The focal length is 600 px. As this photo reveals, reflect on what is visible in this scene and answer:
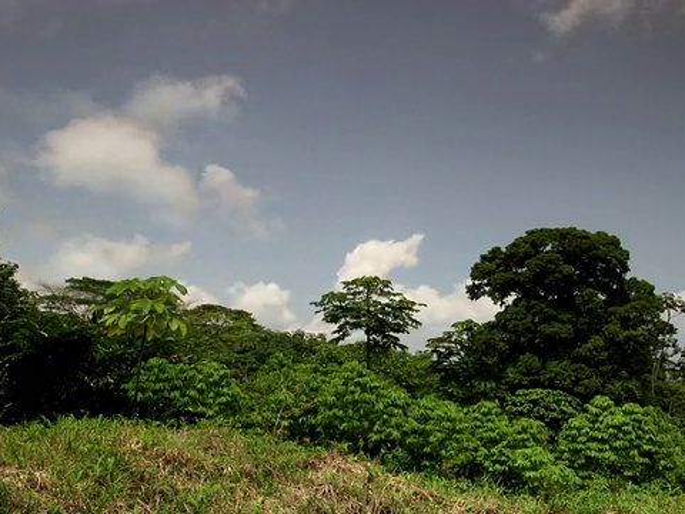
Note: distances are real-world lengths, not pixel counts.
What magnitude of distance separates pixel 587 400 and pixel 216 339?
12.9m

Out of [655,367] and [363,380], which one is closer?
[363,380]

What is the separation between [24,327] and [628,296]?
17.5 m

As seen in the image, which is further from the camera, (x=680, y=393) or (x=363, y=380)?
(x=680, y=393)

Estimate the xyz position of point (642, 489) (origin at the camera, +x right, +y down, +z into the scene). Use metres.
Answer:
(5.80, 4.49, 11.30)

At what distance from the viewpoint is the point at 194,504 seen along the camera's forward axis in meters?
4.70

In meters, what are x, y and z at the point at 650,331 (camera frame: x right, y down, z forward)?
(9.60, 2.35, 18.25)

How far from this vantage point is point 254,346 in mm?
21406

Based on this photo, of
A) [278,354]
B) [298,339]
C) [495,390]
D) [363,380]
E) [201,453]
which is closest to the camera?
[201,453]

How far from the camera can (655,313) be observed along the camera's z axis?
17.8m

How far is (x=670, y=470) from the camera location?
510 inches

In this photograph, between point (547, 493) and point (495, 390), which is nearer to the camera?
point (547, 493)

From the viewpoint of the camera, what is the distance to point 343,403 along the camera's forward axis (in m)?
8.35

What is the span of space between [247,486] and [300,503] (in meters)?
0.56

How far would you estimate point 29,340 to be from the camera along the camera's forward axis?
6920 mm

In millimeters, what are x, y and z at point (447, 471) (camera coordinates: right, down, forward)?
(1600, 3273, 9117)

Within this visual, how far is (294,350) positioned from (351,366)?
11.4 m

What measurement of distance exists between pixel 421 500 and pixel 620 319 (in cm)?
1432

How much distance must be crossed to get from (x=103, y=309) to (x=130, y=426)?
57.2 inches

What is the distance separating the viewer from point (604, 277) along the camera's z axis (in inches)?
752

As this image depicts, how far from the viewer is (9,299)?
16668 mm

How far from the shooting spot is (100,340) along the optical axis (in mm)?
8023

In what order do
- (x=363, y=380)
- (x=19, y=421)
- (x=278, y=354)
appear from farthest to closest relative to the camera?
(x=278, y=354) > (x=363, y=380) > (x=19, y=421)
